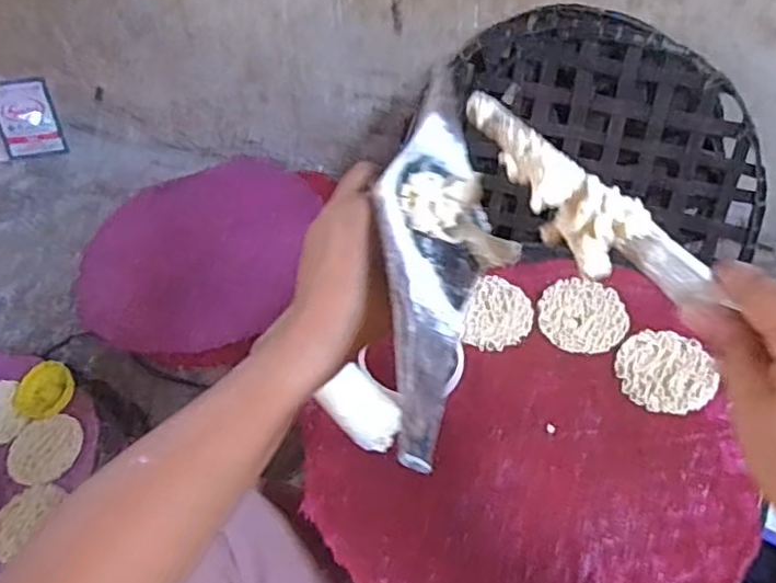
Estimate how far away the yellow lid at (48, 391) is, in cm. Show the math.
Edges: (14, 391), (75, 391)
True size ≈ 7.0 cm
Size in pixels = 75 - 14 = 61 px
Focal length ≈ 690 px
Distance = focal length · true size / size in pixels = 690 · 7.0 / 61 = 79.2 cm
